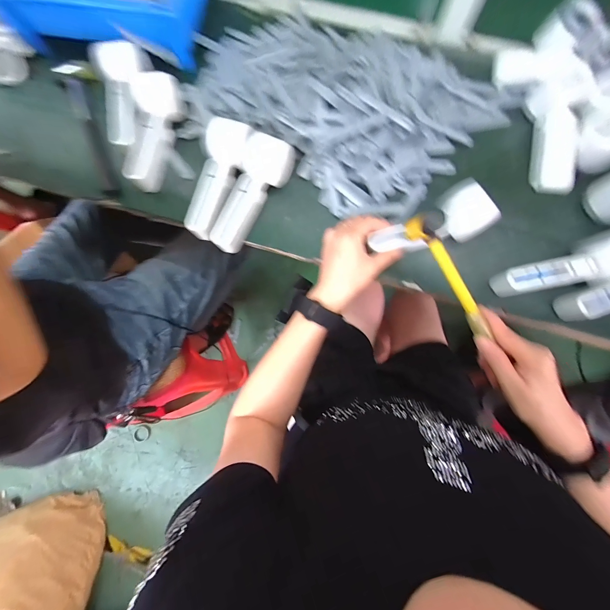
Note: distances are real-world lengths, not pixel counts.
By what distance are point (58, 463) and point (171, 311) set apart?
1.035 meters

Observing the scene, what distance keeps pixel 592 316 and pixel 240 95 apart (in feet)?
1.841

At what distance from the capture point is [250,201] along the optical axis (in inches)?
14.82

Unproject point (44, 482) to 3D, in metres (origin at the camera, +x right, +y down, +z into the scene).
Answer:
(-0.980, 0.669, 1.049)

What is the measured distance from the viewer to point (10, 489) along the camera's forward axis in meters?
1.016

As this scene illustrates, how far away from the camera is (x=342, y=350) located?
500 millimetres

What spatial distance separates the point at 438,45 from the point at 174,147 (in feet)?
1.507

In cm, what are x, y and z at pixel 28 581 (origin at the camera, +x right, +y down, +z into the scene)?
(-77.8, 78.0, 78.6)

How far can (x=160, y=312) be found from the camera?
53.5 cm

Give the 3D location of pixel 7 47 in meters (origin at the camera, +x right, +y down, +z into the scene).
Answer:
(-0.477, -0.413, 0.447)

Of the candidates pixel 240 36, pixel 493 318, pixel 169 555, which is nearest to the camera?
pixel 169 555

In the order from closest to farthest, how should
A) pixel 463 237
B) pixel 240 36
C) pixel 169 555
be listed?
pixel 169 555
pixel 463 237
pixel 240 36

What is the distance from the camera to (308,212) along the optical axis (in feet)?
1.343

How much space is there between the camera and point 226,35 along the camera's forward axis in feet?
1.507

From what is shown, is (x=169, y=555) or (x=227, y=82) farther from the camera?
(x=227, y=82)

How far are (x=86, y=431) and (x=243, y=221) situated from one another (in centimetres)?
52.1

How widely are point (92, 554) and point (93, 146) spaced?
4.051 ft

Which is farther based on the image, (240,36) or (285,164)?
(240,36)

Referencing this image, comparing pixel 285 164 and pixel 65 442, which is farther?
pixel 65 442

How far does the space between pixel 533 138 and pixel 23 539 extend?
157.2 cm

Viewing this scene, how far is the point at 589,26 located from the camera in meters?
0.410

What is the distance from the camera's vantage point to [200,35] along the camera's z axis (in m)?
0.455

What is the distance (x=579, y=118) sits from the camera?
0.394 m
